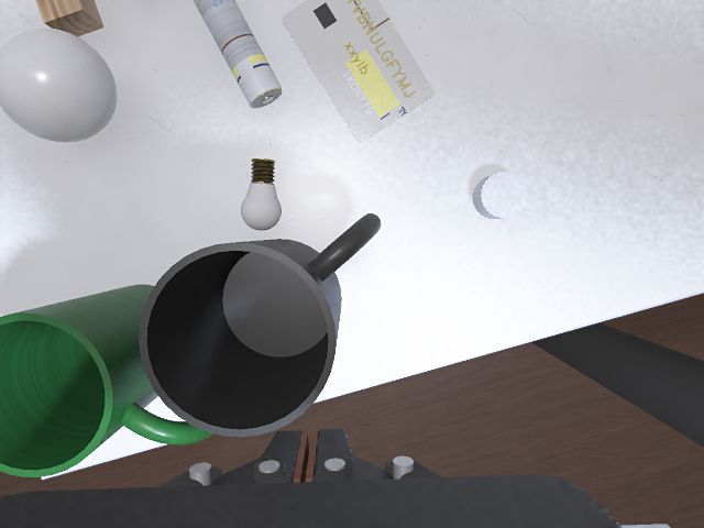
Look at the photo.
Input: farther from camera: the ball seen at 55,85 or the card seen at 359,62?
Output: The card.
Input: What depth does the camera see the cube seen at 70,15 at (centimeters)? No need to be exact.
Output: 25 cm.
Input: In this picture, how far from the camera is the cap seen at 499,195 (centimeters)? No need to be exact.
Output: 26 cm.
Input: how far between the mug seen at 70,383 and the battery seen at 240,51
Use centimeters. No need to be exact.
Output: 20 cm.
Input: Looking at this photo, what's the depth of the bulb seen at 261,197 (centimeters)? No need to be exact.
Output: 26 cm.
